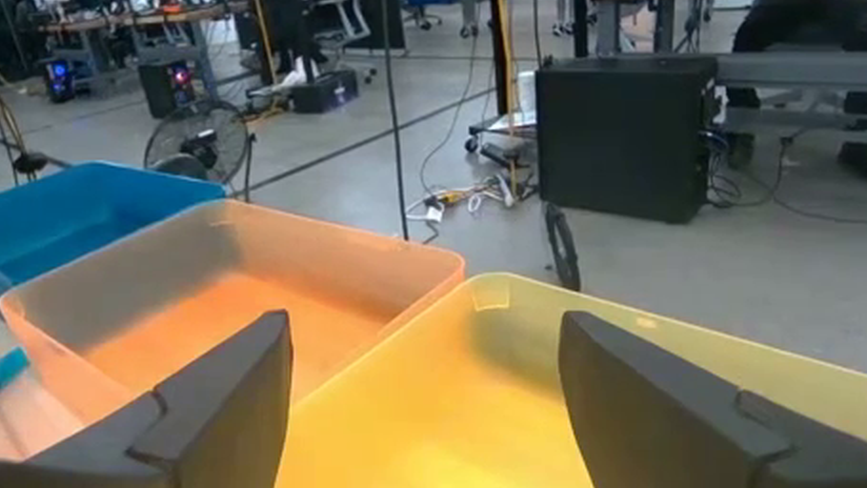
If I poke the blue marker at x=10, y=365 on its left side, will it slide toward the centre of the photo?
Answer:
yes
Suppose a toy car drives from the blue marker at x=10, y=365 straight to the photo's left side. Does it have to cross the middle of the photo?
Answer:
no
